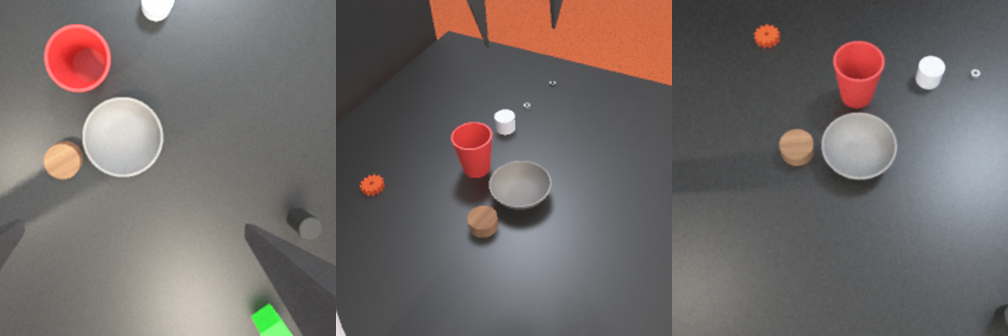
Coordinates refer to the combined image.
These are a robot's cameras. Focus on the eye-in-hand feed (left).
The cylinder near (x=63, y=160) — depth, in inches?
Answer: 15.4 inches
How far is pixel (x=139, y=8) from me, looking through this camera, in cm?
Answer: 37.2 centimetres
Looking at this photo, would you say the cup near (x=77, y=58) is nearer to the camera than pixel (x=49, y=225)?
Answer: yes
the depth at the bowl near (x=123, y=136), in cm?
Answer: 41.1 centimetres
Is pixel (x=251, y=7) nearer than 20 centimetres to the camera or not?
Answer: no
